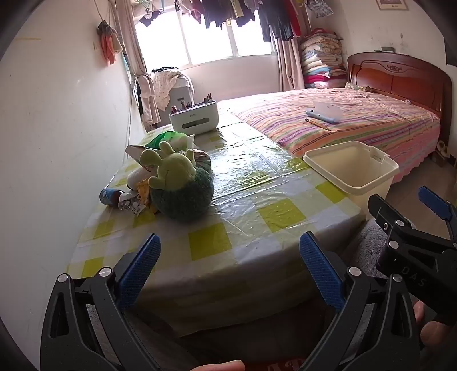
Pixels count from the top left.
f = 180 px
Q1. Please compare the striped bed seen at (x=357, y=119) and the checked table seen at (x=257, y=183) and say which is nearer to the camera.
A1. checked table

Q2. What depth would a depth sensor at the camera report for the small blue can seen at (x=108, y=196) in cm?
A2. 34.7

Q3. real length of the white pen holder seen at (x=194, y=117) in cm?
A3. 19.2

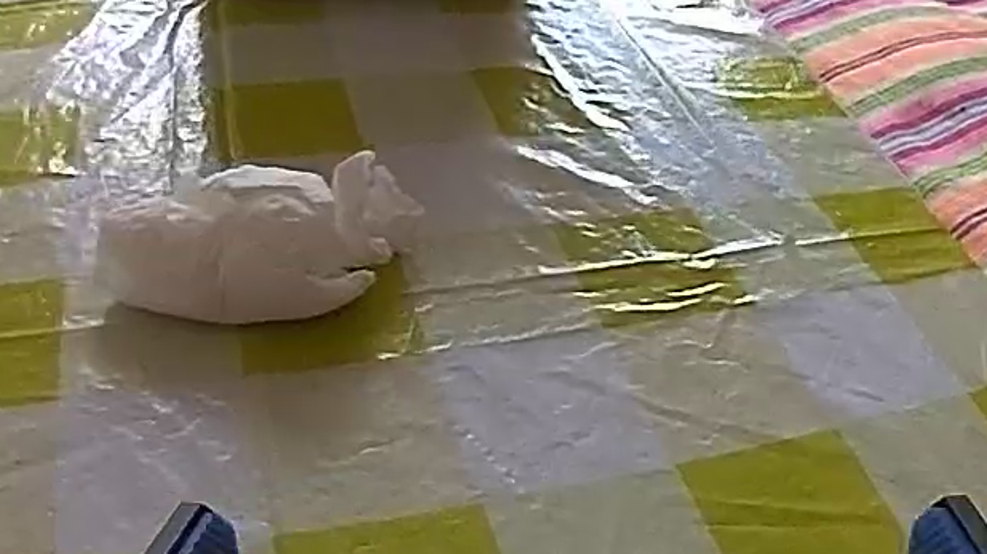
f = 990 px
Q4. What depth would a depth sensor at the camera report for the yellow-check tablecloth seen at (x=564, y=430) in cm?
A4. 27.8

